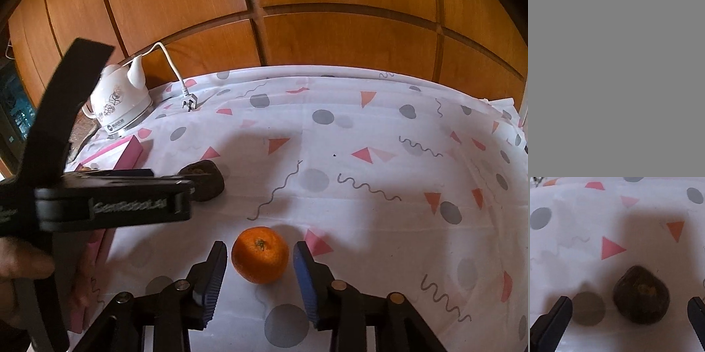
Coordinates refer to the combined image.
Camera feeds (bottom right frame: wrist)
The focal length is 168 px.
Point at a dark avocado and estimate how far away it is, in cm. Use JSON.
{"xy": [641, 295], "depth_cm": 12.1}
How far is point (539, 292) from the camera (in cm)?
13.3
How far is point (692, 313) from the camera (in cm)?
10.1
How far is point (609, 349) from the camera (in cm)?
11.7
